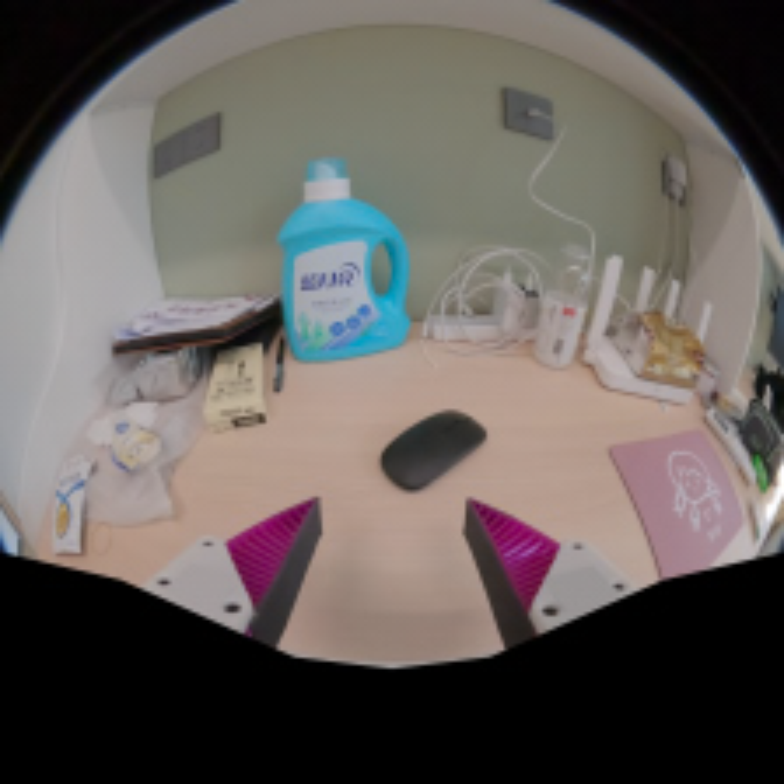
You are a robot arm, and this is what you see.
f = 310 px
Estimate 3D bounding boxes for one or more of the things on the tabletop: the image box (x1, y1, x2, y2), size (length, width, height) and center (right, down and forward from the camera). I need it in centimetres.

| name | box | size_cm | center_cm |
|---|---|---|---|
| black computer mouse | [382, 410, 486, 490] | [9.9, 5.0, 2.5] | [3.8, 5.5, 28.1] |

